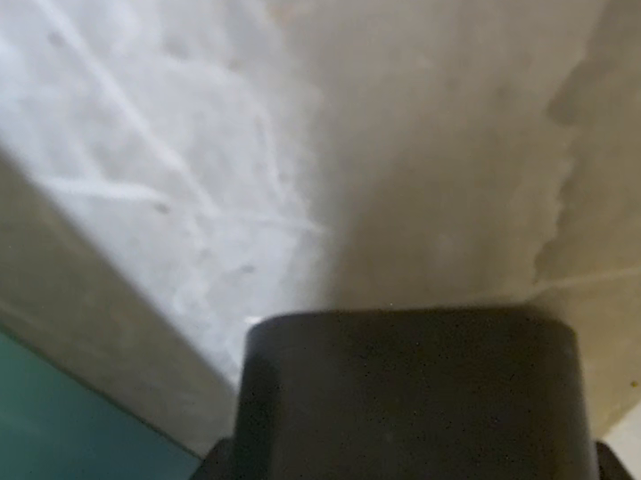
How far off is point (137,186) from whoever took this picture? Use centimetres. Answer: Close to 5.8 centimetres.
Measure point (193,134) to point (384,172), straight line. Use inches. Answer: My estimate is 0.7 inches.
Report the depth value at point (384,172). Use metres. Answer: Roughly 0.055 metres.
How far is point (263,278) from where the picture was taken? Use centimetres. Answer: 7.4 centimetres from the camera.
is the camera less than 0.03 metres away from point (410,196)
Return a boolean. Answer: False
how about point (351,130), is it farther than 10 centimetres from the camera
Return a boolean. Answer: False
